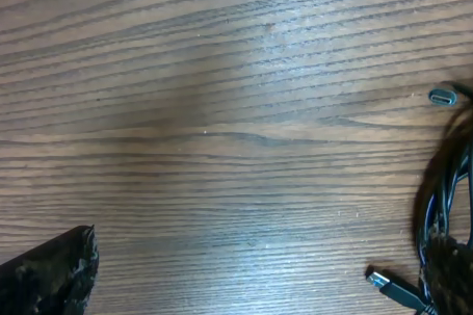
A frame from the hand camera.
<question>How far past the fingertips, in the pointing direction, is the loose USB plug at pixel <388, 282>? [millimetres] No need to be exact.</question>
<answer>96mm</answer>
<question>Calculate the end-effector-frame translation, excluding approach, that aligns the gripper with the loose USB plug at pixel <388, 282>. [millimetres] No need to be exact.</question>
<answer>Right by 87mm, down by 131mm</answer>
